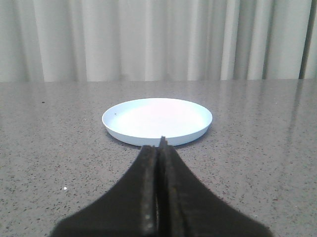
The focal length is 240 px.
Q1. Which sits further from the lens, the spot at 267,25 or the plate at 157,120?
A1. the spot at 267,25

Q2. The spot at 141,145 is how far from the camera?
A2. 13.4 inches

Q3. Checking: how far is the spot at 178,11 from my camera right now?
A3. 27.9 inches

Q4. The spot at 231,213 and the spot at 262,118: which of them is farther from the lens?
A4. the spot at 262,118

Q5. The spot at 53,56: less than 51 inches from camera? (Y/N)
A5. Y

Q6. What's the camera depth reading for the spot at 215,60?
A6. 29.7 inches

